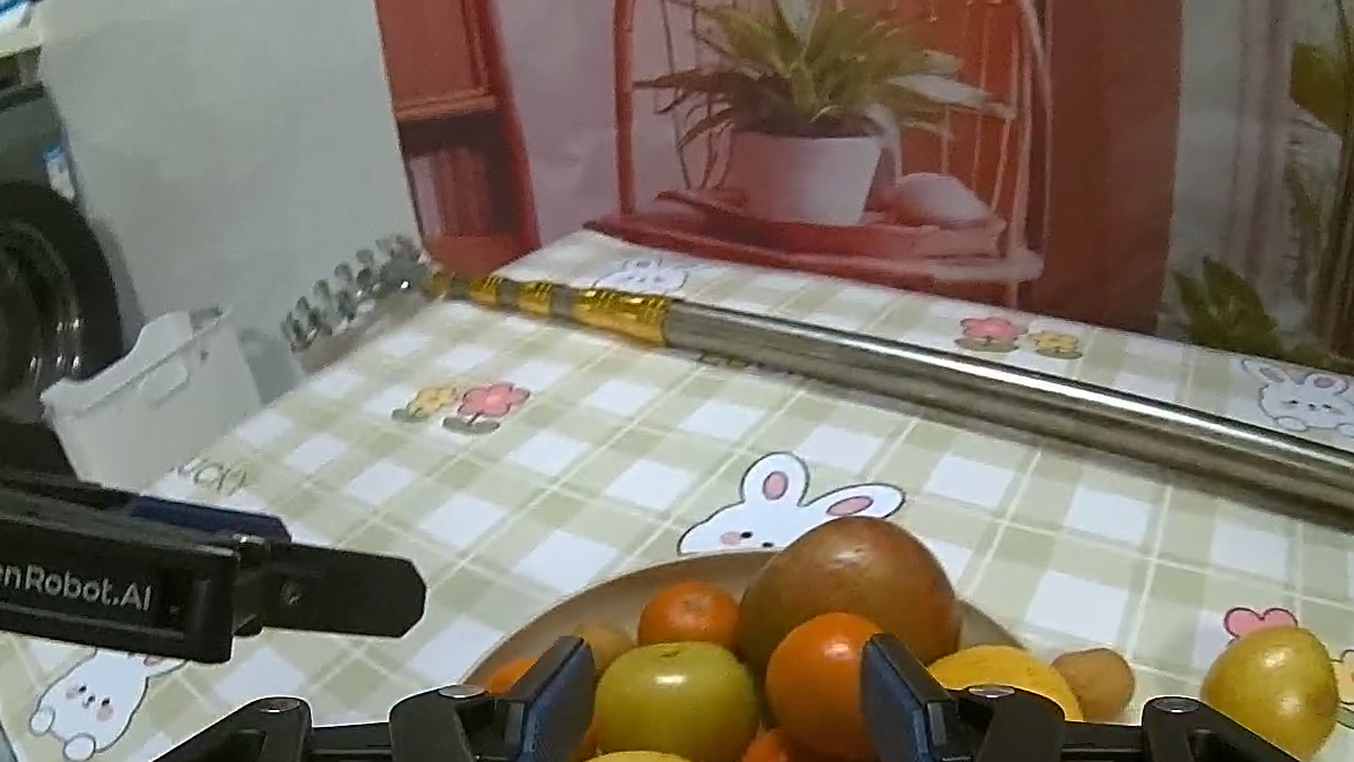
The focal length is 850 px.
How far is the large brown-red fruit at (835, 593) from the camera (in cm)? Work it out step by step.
Real span ≈ 6.5 cm
Edges: (740, 602), (950, 583)
Apparent span = √((950 − 740)² + (602 − 583)²) = 211 px
Distance = focal length × real span / apparent span = 850 × 6.5 / 211 = 26.2 cm
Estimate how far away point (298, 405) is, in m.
0.524
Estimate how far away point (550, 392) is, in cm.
49.4
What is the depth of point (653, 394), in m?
0.477
